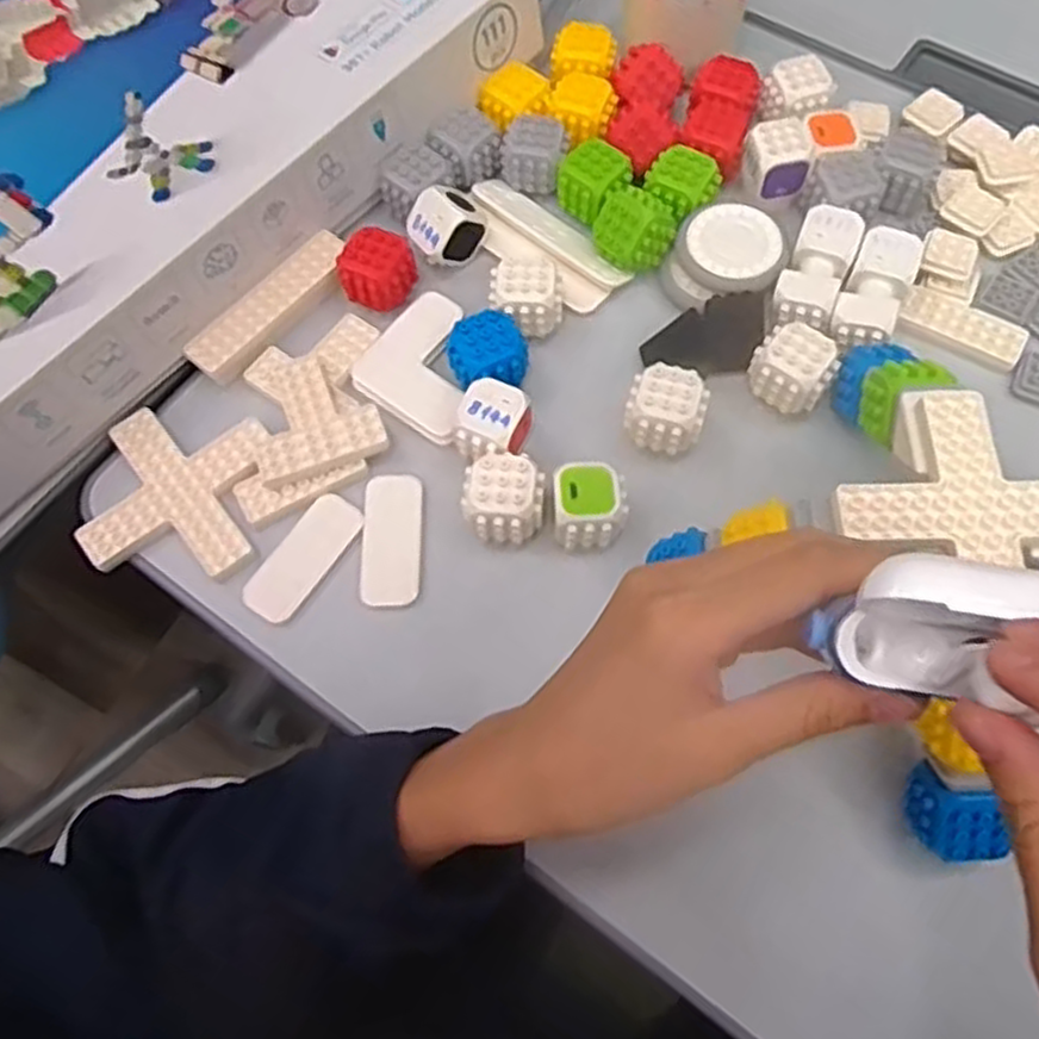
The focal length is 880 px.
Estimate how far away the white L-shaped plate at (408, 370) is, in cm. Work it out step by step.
Endpoints: (434, 291), (434, 443)
True span ≈ 7.9 cm
Apparent span = 443 - 291 = 152 px
Distance from the camera = focal length * true span / apparent span = 880 * 7.9 / 152 = 45.7 cm
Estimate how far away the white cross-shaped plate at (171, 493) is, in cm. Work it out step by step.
Endpoints: (74, 535), (246, 536)
True span ≈ 8.4 cm
Apparent span = sqrt((246 - 74)^2 + (536 - 535)^2) = 172 px
Distance from the camera = focal length * true span / apparent span = 880 * 8.4 / 172 = 43.0 cm
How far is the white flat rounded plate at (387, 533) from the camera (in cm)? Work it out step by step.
Endpoints: (395, 474), (388, 608)
True span ≈ 6.3 cm
Apparent span = sqrt((395 - 388)^2 + (608 - 474)^2) = 134 px
Distance from the camera = focal length * true span / apparent span = 880 * 6.3 / 134 = 41.4 cm
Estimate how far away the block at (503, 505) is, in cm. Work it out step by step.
Endpoints: (503, 453), (503, 546)
True span ≈ 4.4 cm
Apparent span = 546 - 453 = 93 px
Distance from the camera = focal length * true span / apparent span = 880 * 4.4 / 93 = 41.6 cm
